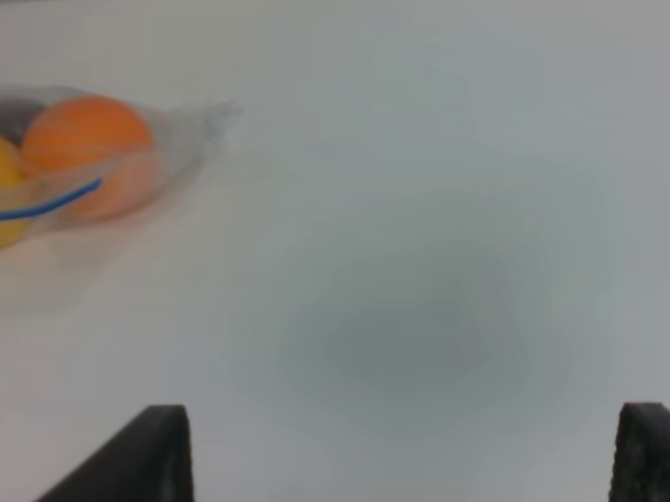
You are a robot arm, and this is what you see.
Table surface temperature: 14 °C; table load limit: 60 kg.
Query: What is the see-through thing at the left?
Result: A clear plastic bag
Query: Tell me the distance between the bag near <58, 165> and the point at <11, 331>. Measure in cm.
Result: 10 centimetres
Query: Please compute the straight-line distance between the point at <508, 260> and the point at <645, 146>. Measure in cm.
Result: 13 centimetres
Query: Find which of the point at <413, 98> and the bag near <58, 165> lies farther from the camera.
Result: the point at <413, 98>
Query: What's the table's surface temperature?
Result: 14 °C
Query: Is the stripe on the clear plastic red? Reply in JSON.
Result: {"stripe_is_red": false, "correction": "The stripe on the clear plastic is blue."}
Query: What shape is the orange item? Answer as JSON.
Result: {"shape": "round"}
